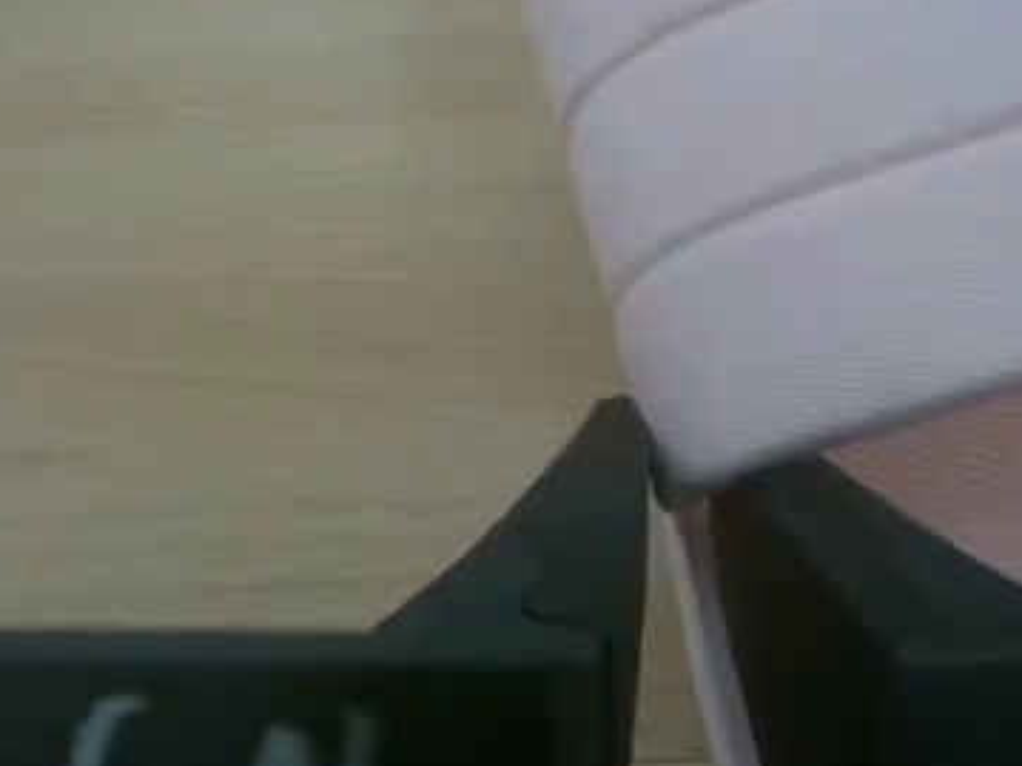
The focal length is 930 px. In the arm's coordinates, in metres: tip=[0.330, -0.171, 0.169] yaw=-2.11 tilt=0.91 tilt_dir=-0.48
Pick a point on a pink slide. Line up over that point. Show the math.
Pink slide: pixel (818, 277)
Going straight down, the gripper lands at: (677, 481)
Offset right in the image ≈ 0.015 m
Offset up in the image ≈ 0.012 m
Image right, in the arm's axes = (cos(yaw), sin(yaw)) = (cos(-2.11), sin(-2.11)) = (-0.513, -0.858)
Image up, in the arm's axes = (-sin(yaw), cos(yaw)) = (0.858, -0.513)
Move = offset right × image right + offset up × image up = 0.015 × (-0.513, -0.858) + 0.012 × (0.858, -0.513) = (0.003, -0.019) m
Target = tip + move = (0.330, -0.171) + (0.003, -0.019) = (0.333, -0.190) m
Length of the move = √(0.003² + (-0.019)²) = 0.019 m
Lined up before the move (within 0.02 m)? 0.019 < 0.02, so yes
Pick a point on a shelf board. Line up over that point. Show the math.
Shelf board: pixel (106, 234)
Going straight down, the gripper lands at: (677, 481)
Offset right in the image ≈ -0.105 m
Offset up in the image ≈ 0.066 m
Image right, in the arm's axes = (cos(yaw), sin(yaw)) = (cos(-2.11), sin(-2.11)) = (-0.513, -0.858)
Image up, in the arm's axes = (-sin(yaw), cos(yaw)) = (0.858, -0.513)
Move = offset right × image right + offset up × image up = -0.105 × (-0.513, -0.858) + 0.066 × (0.858, -0.513) = (0.110, 0.056) m
Target = tip + move = (0.330, -0.171) + (0.110, 0.056) = (0.440, -0.115) m
Length of the move = √(0.110² + 0.056²) = 0.123 m
Lined up before the move (within 0.02 m)? 0.123 ≥ 0.02, so no
